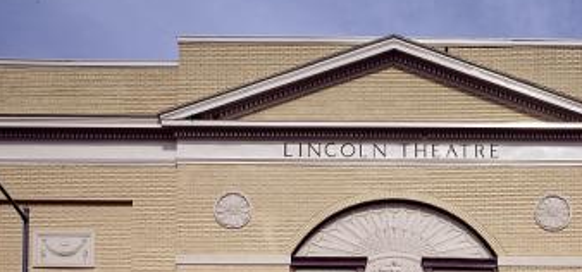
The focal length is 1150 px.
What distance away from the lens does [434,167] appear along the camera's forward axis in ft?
78.5

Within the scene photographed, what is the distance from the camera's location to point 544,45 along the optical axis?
960 inches

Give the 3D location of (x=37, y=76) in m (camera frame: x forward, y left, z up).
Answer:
(25.10, 5.40, 1.26)

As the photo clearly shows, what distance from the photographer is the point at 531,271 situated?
76.7 feet

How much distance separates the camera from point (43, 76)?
82.3ft

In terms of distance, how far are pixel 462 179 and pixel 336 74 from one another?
3442 mm

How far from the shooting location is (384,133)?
24033mm

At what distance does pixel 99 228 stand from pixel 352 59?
20.8 feet

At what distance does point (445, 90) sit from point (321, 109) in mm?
2652

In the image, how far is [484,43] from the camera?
80.1 ft

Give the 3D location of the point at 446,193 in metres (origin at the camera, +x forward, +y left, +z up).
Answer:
(23.80, -3.23, -1.20)

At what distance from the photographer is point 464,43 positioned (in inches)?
961

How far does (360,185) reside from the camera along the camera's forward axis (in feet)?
78.5

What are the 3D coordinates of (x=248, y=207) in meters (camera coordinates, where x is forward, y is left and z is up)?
(23.97, 0.87, -1.48)

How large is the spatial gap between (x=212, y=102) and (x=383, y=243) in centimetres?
458

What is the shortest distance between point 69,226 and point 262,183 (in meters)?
4.12

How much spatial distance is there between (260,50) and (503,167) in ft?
18.8

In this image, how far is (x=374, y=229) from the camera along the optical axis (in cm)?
2384
